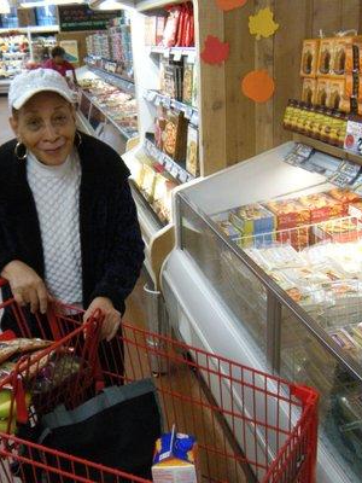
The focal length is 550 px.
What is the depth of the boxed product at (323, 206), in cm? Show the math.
Opposite edges: (309, 217), (346, 208)
Physical span ≈ 18.3 cm
Span in the image = √((346 − 309)² + (217 − 208)²) = 38 px
Depth = focal length × physical span ÷ span in the image = 550 × 18.3 ÷ 38 = 264.9 cm
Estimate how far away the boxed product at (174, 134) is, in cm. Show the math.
Opposite edges: (179, 112), (176, 161)
Physical span ≈ 34.7 cm
Span in the image = √((179 − 176)² + (161 − 112)²) = 49 px
Depth = focal length × physical span ÷ span in the image = 550 × 34.7 ÷ 49 = 389.5 cm
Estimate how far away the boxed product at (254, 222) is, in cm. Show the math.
Opposite edges: (228, 219), (274, 219)
Physical span ≈ 21.8 cm
Span in the image = 274 − 228 = 46 px
Depth = focal length × physical span ÷ span in the image = 550 × 21.8 ÷ 46 = 260.7 cm
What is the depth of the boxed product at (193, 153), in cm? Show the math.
Opposite edges: (192, 124), (192, 176)
Physical span ≈ 31.9 cm
Span in the image = 176 − 124 = 52 px
Depth = focal length × physical span ÷ span in the image = 550 × 31.9 ÷ 52 = 337.4 cm
